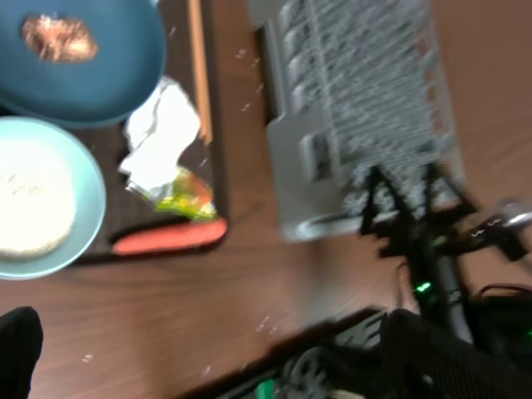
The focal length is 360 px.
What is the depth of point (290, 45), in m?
0.491
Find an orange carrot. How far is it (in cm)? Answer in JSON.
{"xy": [193, 234], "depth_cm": 38.2}
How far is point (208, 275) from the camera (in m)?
0.422
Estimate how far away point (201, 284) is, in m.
0.413
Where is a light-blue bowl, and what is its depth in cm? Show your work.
Location: (8, 131)
Endpoints: (14, 116), (14, 278)
Apparent size = 278 - 116 = 162 px
True size ≈ 12.1 cm
Distance from the camera = focal length · true size / apparent size = 360 · 12.1 / 162 = 26.9 cm
